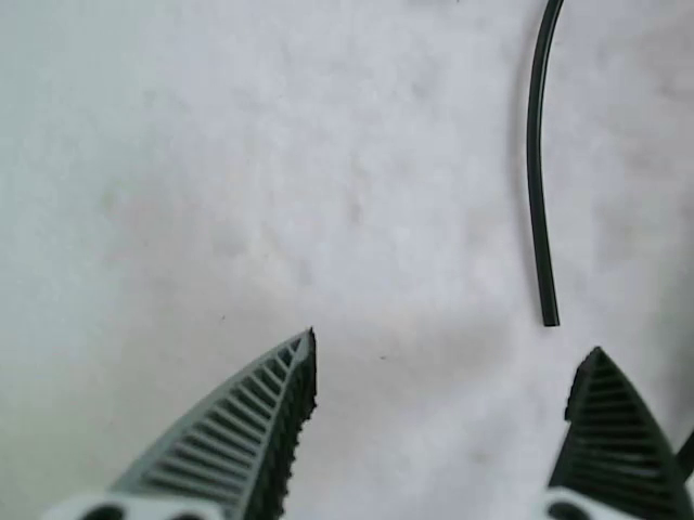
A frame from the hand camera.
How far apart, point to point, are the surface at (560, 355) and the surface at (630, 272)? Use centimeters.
2.8 cm
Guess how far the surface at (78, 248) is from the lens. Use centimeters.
16.5 cm
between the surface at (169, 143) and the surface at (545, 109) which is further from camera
the surface at (169, 143)
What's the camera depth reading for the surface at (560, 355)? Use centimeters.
13.1 cm
